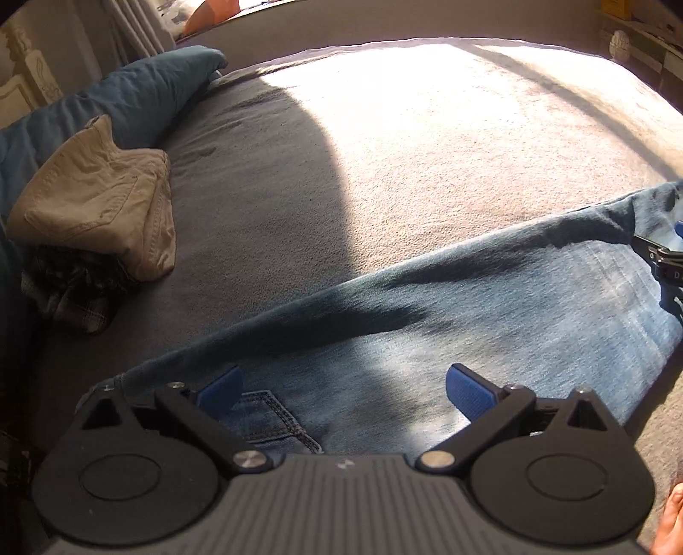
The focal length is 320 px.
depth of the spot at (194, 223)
About 331 mm from the camera.
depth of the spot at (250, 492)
About 50 mm from the camera.
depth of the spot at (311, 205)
About 303 mm from the camera.
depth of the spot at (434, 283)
About 216 mm from the camera.
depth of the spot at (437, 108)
About 371 mm from the camera.
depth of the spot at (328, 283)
About 251 mm from the camera.
